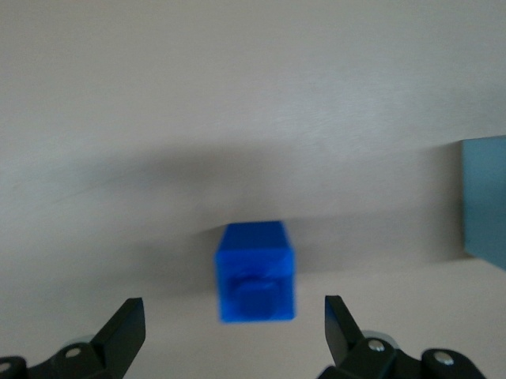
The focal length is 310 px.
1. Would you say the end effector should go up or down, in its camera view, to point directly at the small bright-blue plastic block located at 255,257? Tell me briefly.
Shift up.
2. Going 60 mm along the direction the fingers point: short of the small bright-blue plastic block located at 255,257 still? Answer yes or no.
No.
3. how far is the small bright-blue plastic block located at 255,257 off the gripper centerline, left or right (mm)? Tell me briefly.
For the small bright-blue plastic block located at 255,257: 9 mm right.
